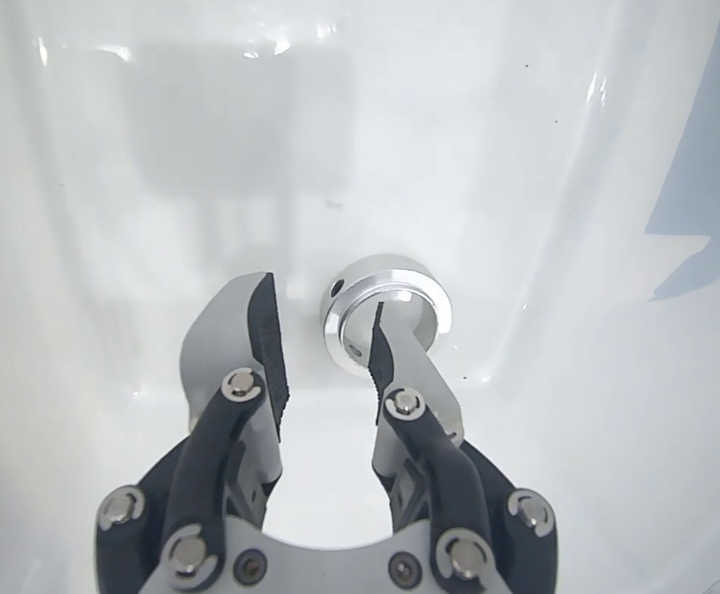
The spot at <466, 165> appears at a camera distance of 5.1 inches.
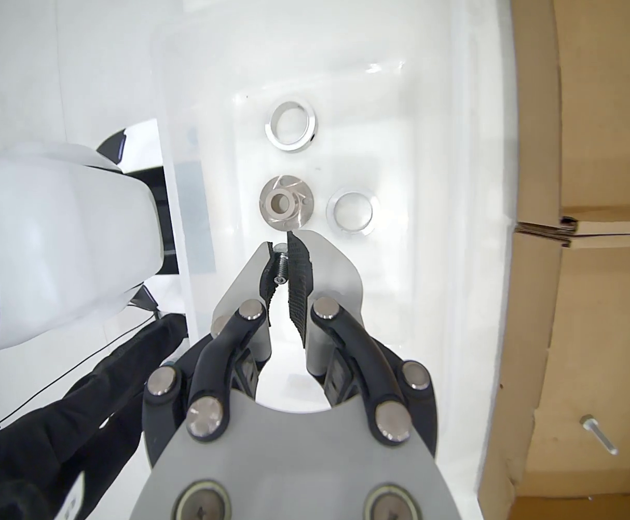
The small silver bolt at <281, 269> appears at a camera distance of 4.8 inches.
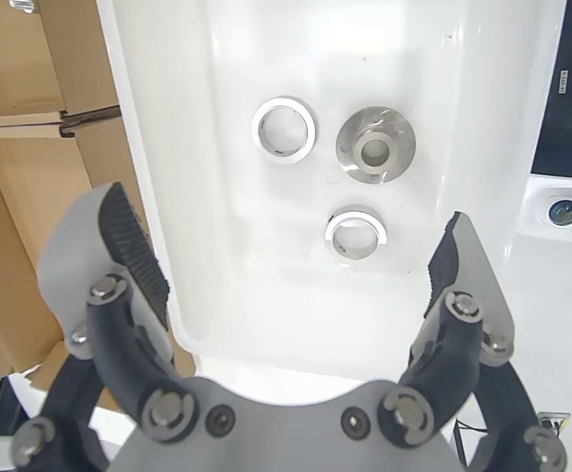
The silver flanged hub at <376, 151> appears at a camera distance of 8.4 inches.
